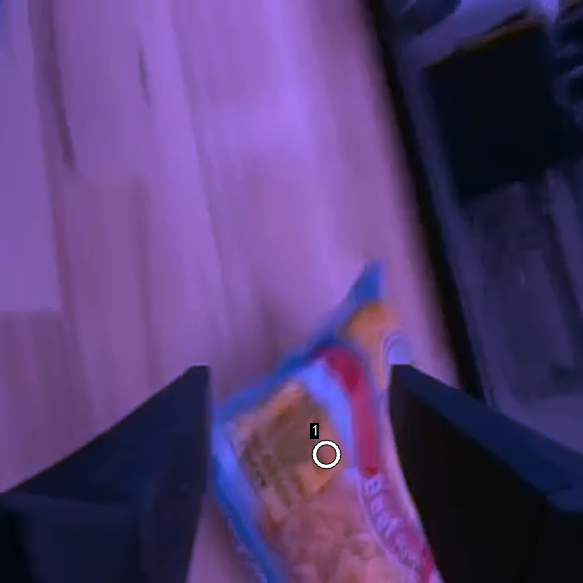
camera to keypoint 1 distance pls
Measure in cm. About 18.2 centimeters.
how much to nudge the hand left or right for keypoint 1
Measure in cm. 1.3 centimeters right.
